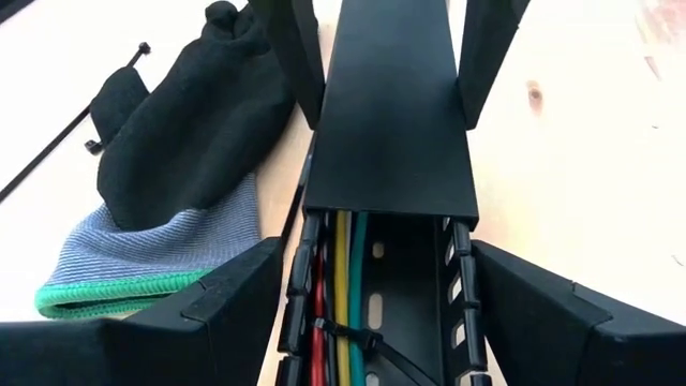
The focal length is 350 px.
Taking depth into account, the green cuff seen at [118, 288] and the surface at [160, 193] are 0.048 m apart.
Out of the flat black lid seen at [391, 118] and the surface at [583, 235], closest to the camera is the flat black lid seen at [391, 118].
As far as I can tell, the table seen at [64, 145] is 0.190 m from the camera.
